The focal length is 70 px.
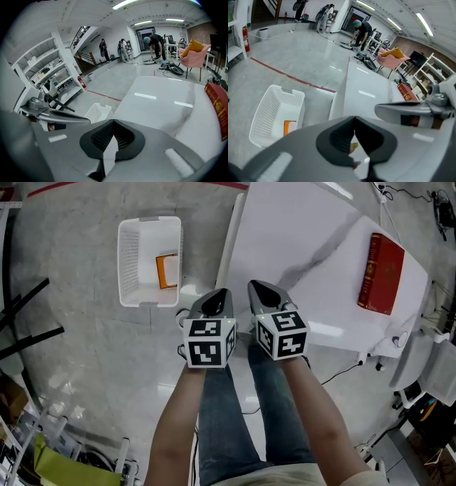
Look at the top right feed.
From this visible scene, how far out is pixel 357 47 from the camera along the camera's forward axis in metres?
1.981

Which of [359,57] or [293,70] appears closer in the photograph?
[293,70]

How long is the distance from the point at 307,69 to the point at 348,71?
0.729m

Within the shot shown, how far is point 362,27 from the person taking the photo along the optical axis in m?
1.517

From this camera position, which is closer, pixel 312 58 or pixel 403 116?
pixel 403 116

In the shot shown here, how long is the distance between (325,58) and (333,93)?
74.4 centimetres

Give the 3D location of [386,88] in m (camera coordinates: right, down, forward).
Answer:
(0.277, -0.012, 0.355)

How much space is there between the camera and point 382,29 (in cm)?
308.1

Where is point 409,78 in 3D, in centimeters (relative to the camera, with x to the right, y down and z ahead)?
(353.4, -57.4, 237.5)

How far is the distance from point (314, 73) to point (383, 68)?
2544 mm

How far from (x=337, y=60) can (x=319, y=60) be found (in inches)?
14.13

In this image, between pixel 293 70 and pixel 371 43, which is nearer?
pixel 293 70

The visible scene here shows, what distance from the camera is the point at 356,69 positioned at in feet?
1.151

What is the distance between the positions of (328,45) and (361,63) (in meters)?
1.048

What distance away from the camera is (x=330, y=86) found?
790 millimetres

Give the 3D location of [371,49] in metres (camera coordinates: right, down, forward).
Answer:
(1.874, -2.752, 3.558)

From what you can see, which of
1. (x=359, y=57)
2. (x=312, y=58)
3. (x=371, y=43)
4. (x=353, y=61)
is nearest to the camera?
(x=312, y=58)

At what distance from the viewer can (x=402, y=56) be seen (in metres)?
1.056

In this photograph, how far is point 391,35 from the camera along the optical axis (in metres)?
3.220

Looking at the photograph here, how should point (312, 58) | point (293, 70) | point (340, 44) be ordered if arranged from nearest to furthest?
point (293, 70) < point (312, 58) < point (340, 44)

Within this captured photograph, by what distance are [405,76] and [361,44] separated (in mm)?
3165

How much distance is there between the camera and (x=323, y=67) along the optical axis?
3.123 feet

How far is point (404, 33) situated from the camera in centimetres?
241.5
